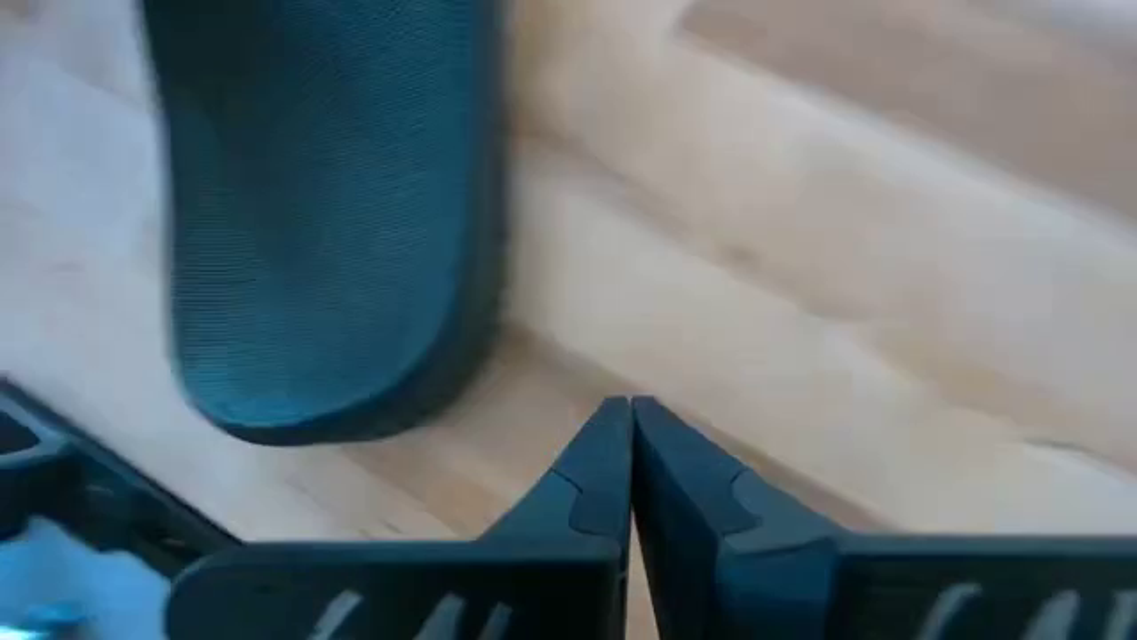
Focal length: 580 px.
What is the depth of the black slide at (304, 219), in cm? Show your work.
Real span ≈ 8.8 cm
Edges: (169, 223), (503, 215)
Apparent span = √((503 - 169)² + (223 - 215)²) = 334 px
Distance from the camera = focal length × real span / apparent span = 580 × 8.8 / 334 = 15.3 cm
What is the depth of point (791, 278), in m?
0.145
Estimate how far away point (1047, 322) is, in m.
0.136
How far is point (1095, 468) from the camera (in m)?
0.133
